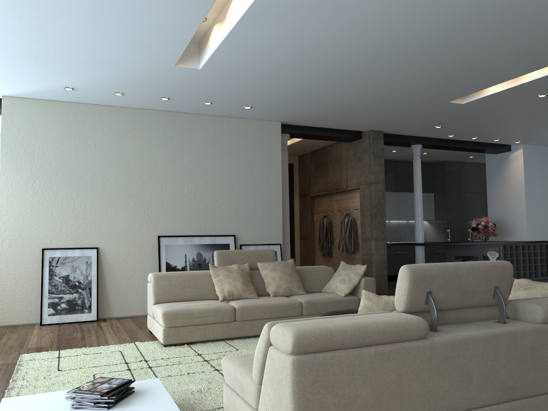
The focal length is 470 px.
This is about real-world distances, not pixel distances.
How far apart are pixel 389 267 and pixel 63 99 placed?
7955mm

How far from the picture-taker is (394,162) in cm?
1204

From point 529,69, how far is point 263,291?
4050 mm

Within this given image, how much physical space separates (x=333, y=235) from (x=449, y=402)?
298 inches

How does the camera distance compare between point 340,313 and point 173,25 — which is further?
point 340,313

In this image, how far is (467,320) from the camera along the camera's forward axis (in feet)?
9.14

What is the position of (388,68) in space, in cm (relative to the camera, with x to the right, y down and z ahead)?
(130, -156, 541)

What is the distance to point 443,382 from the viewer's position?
2340mm

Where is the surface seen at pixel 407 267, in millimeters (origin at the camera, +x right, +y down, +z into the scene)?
(711, 332, 2529)

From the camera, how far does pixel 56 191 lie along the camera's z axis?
21.0 feet

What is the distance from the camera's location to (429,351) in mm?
2319

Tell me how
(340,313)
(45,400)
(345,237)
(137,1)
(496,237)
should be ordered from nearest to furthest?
(45,400), (137,1), (340,313), (345,237), (496,237)

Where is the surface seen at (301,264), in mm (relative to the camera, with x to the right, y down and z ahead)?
(627, 1372, 11014)

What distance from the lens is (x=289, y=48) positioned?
4.79 meters

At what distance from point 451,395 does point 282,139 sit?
20.9ft

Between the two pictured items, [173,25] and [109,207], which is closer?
[173,25]

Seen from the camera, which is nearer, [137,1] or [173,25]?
[137,1]

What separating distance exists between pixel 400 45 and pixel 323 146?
5.32 metres

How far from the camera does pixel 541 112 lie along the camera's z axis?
744cm

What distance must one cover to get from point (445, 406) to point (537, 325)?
78 cm

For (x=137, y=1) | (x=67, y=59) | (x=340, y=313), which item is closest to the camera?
(x=137, y=1)

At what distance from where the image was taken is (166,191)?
276 inches

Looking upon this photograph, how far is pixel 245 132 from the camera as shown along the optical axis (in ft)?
24.8
